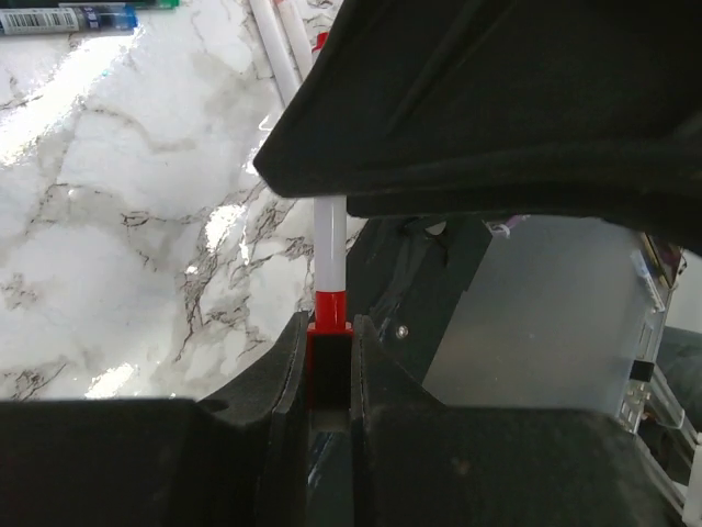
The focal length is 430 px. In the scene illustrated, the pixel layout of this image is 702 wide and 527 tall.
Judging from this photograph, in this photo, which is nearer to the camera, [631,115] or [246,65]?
[631,115]

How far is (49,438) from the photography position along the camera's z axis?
0.032m

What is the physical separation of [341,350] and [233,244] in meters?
0.161

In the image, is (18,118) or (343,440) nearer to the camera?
(18,118)

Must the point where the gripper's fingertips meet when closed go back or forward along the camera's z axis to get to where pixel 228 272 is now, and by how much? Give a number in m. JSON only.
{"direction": "forward", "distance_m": 0.108}

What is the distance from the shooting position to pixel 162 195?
23.4cm

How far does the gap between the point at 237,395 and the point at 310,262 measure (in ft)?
0.708

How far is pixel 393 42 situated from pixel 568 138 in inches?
1.55

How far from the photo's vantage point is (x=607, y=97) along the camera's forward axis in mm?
68

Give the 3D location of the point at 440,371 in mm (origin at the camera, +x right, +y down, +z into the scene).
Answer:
(75, 89, 371)

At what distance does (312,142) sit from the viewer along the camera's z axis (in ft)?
0.316

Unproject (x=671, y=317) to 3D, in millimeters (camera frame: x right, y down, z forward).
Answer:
(522, 80, 698)

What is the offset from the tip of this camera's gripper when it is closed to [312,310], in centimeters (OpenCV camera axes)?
(-2.2, 0.9, 14.4)

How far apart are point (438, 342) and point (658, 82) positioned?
31.7 centimetres

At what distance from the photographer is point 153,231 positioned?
0.231m

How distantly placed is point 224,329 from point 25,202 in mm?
117

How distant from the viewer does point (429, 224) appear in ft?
1.154

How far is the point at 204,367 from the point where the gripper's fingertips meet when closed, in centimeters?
13.4

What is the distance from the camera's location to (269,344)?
0.898 feet

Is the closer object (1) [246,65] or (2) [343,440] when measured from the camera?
(1) [246,65]

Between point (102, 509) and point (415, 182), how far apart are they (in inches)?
2.82

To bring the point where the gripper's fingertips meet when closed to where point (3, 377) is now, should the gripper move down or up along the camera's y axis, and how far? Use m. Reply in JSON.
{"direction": "down", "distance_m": 0.030}

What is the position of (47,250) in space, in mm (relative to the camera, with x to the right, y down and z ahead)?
(-146, -9, 202)

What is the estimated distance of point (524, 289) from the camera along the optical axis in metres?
0.449

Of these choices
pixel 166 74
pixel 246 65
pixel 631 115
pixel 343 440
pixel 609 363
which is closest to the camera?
pixel 631 115

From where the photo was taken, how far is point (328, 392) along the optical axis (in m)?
0.117

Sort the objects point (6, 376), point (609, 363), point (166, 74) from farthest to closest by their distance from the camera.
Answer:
point (609, 363)
point (166, 74)
point (6, 376)
